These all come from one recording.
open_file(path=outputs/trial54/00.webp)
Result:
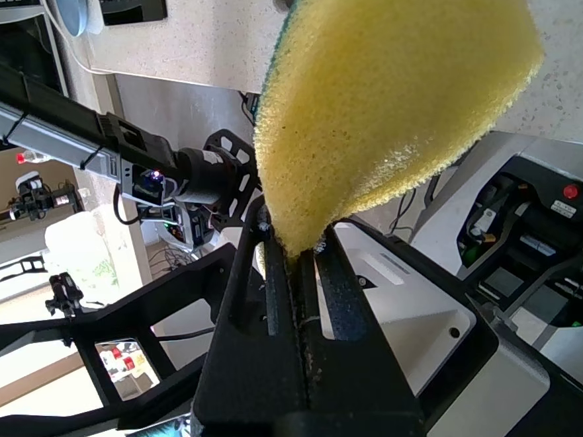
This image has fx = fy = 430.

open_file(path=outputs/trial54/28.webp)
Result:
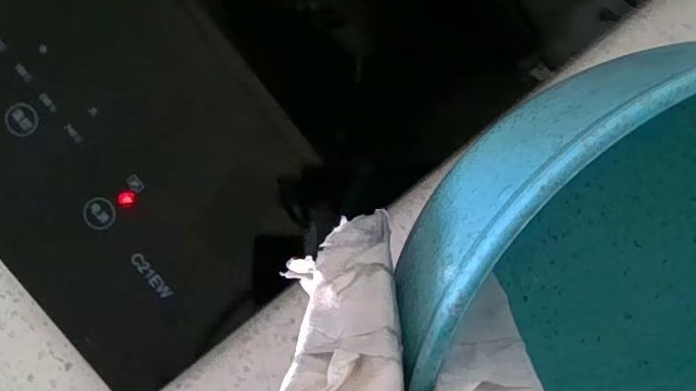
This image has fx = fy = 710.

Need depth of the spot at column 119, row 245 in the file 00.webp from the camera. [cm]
149.2 centimeters
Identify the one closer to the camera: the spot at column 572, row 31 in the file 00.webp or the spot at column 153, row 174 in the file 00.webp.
the spot at column 572, row 31 in the file 00.webp
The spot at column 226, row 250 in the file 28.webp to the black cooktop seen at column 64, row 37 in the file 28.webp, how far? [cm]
10.6 centimeters
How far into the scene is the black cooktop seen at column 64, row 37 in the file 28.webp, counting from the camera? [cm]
28.2 centimeters
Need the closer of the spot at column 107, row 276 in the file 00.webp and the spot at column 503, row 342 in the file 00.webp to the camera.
the spot at column 503, row 342 in the file 00.webp
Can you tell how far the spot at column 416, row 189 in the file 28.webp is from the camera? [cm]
29.1 centimeters
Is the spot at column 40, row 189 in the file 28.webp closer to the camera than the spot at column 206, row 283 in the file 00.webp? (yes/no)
yes
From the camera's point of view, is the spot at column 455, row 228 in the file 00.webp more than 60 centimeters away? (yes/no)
yes
